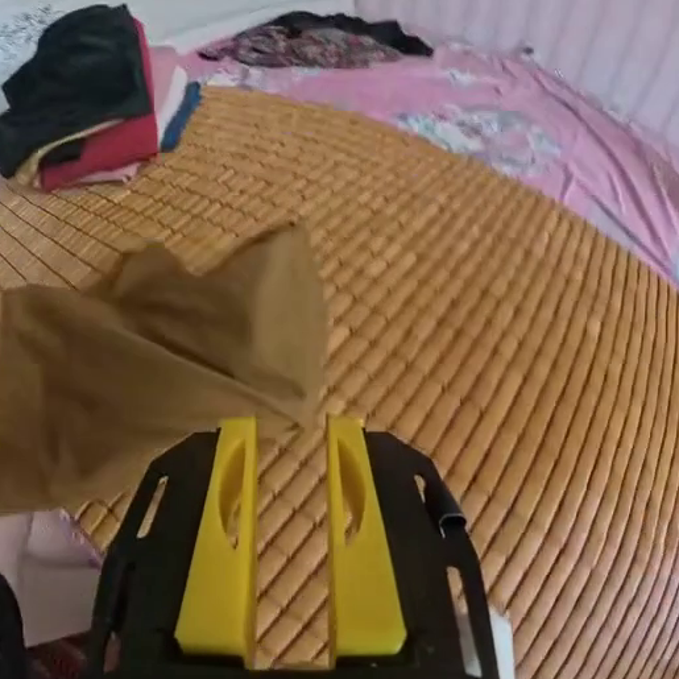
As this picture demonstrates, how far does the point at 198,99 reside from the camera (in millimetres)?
809

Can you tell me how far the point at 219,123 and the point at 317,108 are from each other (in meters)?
0.223

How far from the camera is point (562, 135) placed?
2.833ft

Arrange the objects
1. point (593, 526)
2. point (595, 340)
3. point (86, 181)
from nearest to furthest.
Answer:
1. point (593, 526)
2. point (595, 340)
3. point (86, 181)

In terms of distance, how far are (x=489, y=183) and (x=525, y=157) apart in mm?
200

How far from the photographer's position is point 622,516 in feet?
1.099

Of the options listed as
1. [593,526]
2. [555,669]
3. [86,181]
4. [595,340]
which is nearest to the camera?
[555,669]

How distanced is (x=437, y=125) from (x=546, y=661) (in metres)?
0.967

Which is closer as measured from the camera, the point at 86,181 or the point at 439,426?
the point at 439,426

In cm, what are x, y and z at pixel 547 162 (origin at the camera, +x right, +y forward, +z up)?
(47.5, 74.7, 41.9)

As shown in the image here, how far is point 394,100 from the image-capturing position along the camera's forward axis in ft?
2.804

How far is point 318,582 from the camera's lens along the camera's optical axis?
28.6 centimetres

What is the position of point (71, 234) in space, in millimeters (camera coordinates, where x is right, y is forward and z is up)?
(-463, 548, 212)

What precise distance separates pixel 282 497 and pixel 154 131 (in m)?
0.696

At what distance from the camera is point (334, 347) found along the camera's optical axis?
429 mm

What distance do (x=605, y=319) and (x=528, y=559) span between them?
1.251 ft

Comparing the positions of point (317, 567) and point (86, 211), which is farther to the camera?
point (86, 211)

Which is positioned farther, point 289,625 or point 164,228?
point 164,228

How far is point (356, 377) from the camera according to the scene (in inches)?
16.10

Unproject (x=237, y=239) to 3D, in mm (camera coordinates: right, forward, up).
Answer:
(-145, 530, 151)

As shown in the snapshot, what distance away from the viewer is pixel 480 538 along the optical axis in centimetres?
31.7

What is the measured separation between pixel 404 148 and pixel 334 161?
0.156 m

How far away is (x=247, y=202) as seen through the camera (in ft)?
1.898
